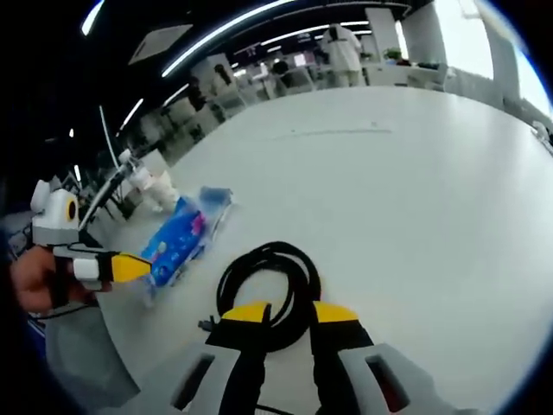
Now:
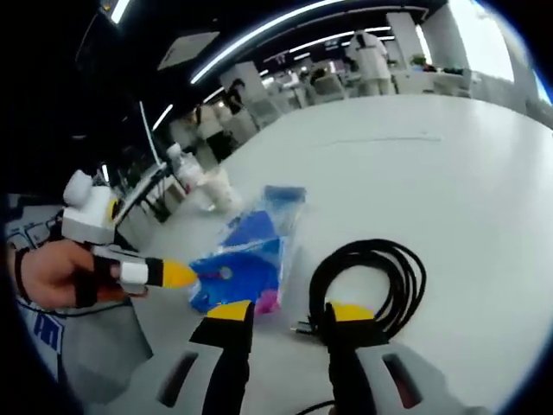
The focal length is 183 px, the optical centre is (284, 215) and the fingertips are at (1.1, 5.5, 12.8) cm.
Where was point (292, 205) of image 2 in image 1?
[218, 206]
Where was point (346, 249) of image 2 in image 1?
[254, 253]
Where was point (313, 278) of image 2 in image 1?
[221, 280]
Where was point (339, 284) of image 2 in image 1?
[245, 286]
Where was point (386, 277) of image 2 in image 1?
[286, 280]
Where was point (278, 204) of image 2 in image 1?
[208, 206]
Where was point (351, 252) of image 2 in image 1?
[258, 255]
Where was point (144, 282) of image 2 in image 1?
[96, 277]
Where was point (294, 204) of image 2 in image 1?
[220, 205]
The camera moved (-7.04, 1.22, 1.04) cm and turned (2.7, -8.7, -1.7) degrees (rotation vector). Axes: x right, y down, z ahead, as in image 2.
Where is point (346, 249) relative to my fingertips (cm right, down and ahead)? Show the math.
Match in image 1: (254, 253)
Lens distortion: too large to triangulate
Depth ≈ 18.6 cm
Right of the camera ≈ 6.7 cm
Down from the camera ≈ 3.7 cm
From the fingertips = (right, down, depth) - fingertips = (6.7, 3.7, 18.6) - (1.1, 5.5, 12.8) = (5.6, -1.8, 5.8) cm
Between the fingers? no
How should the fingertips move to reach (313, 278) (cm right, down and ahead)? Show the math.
Match in image 1: (221, 280)
Lens distortion: too large to triangulate
Depth ≈ 17.4 cm
Right of the camera ≈ 2.9 cm
Down from the camera ≈ 6.4 cm
From the fingertips = (right, down, depth) - fingertips = (2.9, 6.4, 17.4) - (1.1, 5.5, 12.8) = (1.8, 0.9, 4.6) cm
Between the fingers? no
